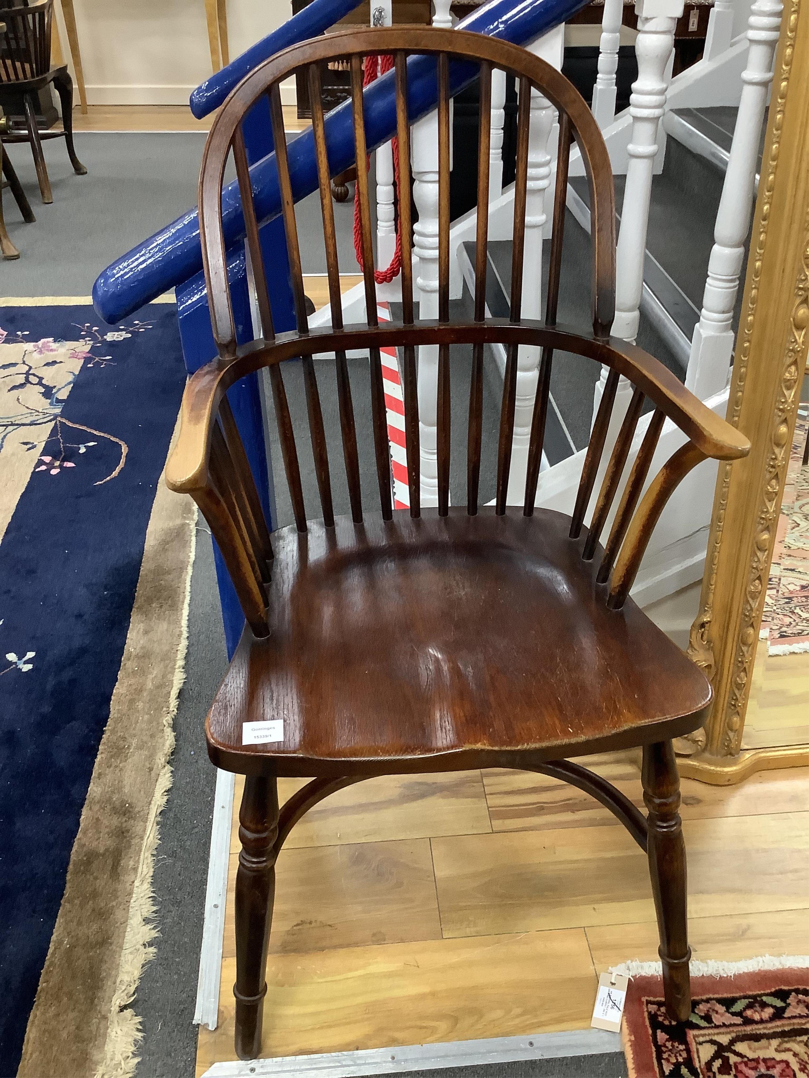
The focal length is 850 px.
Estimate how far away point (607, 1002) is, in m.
1.084
